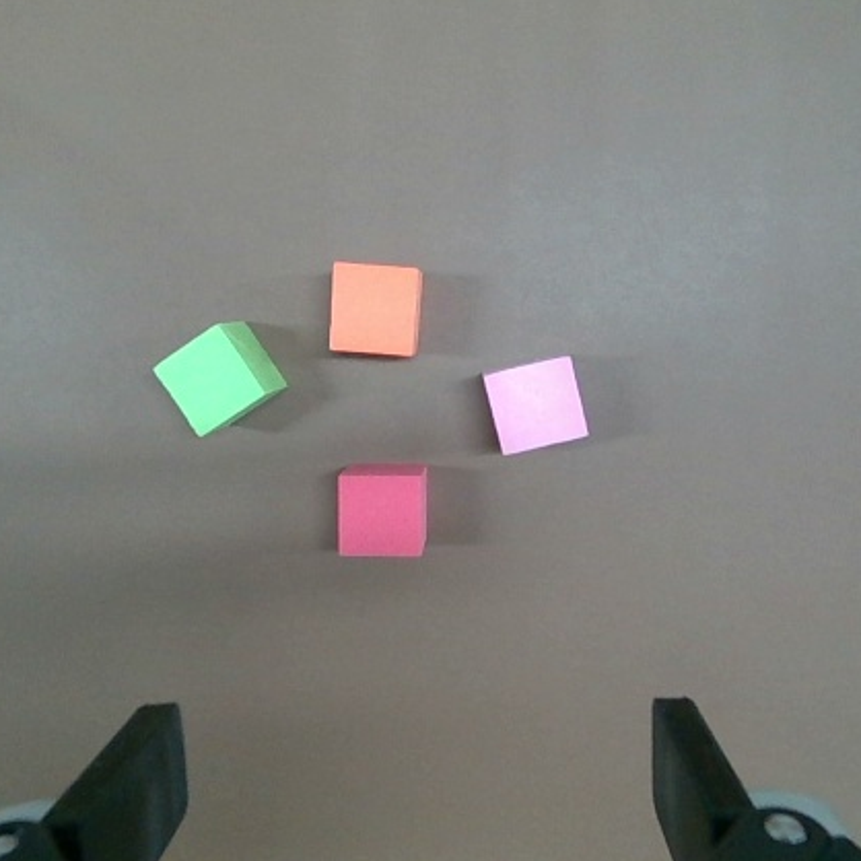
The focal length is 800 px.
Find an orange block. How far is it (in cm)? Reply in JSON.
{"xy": [373, 295], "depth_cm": 56.0}
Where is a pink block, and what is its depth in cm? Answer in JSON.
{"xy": [382, 499], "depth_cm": 57.5}
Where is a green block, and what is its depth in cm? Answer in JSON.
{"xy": [223, 375], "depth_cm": 56.2}
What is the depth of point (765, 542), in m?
0.630
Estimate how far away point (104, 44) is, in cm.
60.1
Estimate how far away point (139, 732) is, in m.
0.142
